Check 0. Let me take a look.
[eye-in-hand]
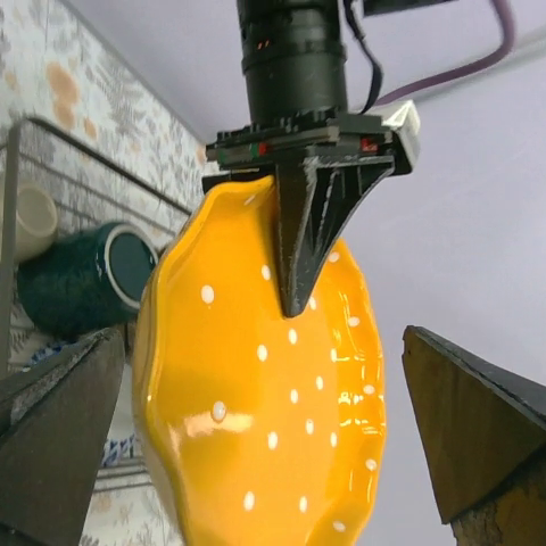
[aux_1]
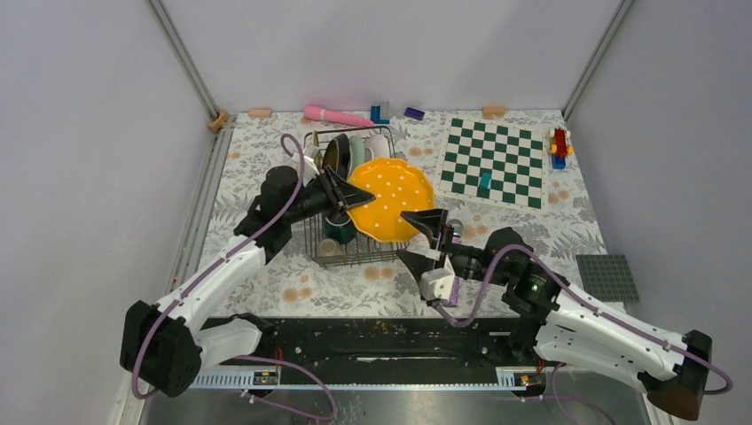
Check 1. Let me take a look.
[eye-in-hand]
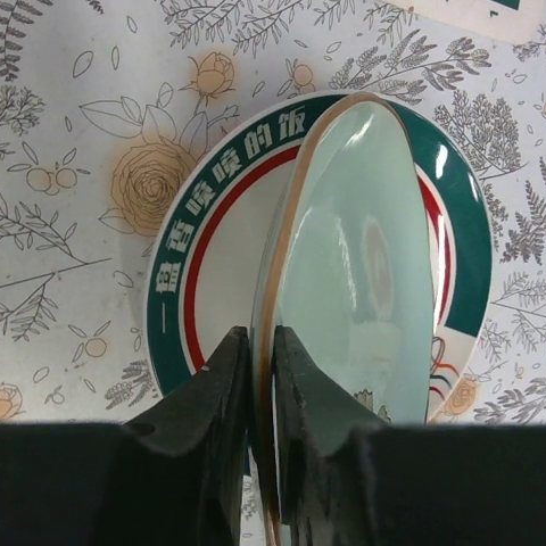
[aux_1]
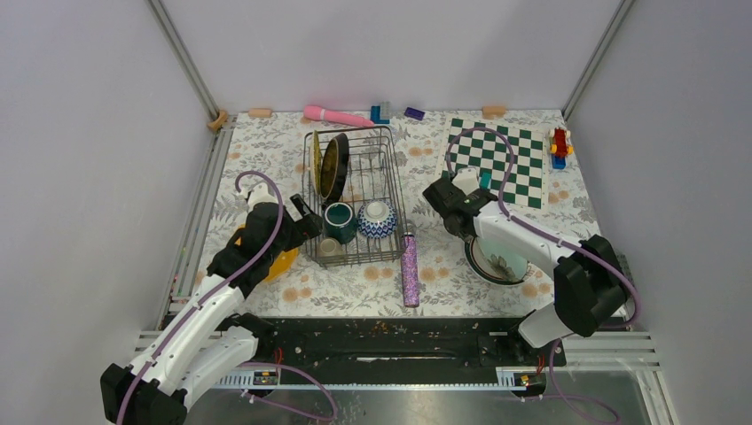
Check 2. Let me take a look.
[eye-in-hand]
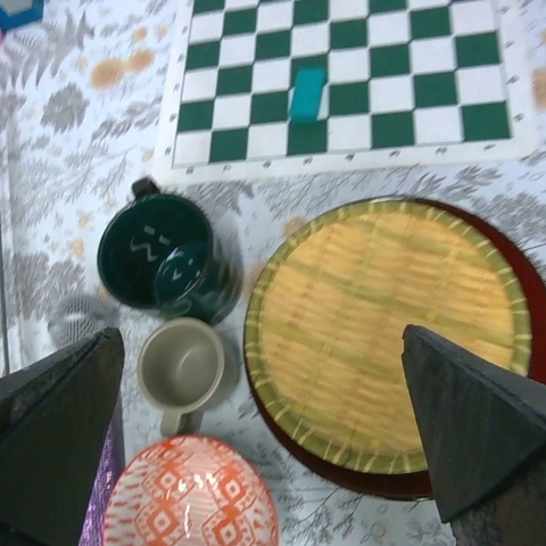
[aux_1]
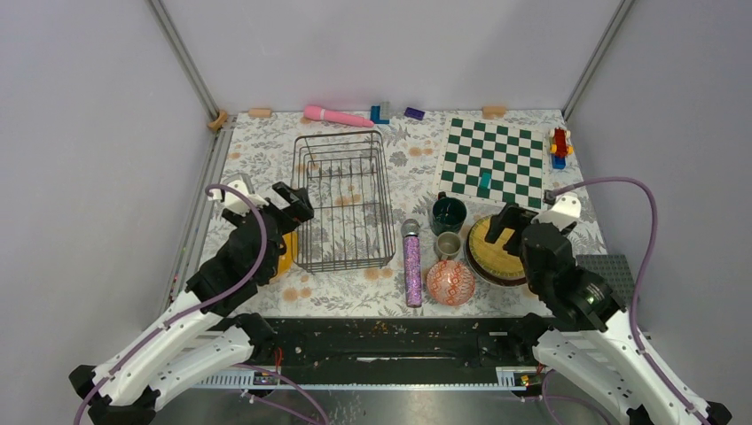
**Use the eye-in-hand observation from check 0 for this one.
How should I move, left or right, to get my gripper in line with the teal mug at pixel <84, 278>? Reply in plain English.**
For the teal mug at pixel <84, 278>, it's left.

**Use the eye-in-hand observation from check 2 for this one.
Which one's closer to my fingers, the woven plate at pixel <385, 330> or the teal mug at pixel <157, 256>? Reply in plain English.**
Closest is the woven plate.

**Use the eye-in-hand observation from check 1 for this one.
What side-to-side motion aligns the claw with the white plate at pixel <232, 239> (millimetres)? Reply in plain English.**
I'd say 13mm left.

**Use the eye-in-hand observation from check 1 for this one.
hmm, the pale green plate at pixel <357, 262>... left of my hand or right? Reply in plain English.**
Right!

